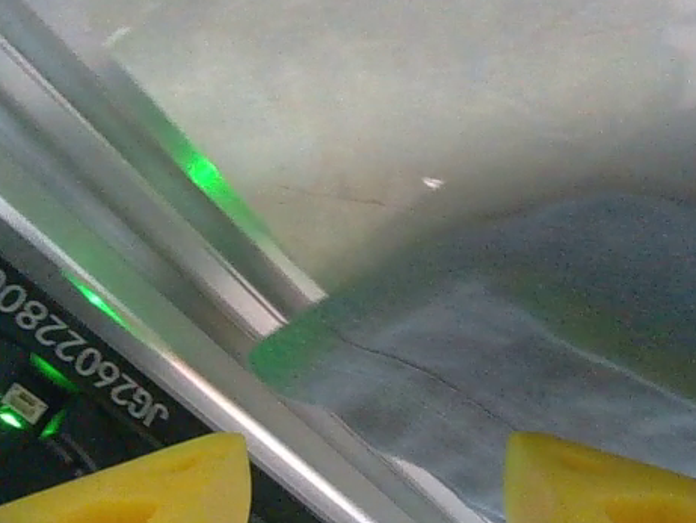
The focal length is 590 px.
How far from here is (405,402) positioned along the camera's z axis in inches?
4.19

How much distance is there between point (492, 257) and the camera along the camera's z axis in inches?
3.30

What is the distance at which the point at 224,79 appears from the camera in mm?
78

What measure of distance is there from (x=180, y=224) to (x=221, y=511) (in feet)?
0.170

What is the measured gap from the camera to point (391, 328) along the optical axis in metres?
0.095

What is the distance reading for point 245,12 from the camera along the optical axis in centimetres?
7.2

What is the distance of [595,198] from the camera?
0.076 meters

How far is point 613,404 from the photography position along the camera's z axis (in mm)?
96

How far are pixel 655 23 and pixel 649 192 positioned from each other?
0.073 feet

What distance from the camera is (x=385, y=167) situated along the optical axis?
0.269 ft

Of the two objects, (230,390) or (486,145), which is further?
(230,390)

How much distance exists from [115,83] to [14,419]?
60mm

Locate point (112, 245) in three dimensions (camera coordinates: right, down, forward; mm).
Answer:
(-44, -3, 113)

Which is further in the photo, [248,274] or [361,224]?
[248,274]

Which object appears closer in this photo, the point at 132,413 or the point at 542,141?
the point at 542,141

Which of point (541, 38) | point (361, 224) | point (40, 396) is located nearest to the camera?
point (541, 38)

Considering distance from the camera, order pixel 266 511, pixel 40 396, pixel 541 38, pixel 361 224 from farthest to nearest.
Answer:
pixel 266 511, pixel 40 396, pixel 361 224, pixel 541 38

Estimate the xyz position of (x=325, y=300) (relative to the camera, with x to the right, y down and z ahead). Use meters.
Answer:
(-0.004, 0.006, 0.099)

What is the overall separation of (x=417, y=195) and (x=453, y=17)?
25 mm

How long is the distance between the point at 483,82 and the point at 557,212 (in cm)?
2.0

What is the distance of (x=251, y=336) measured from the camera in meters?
0.126

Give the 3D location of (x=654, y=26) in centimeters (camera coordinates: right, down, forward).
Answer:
(3.4, -2.6, 6.4)
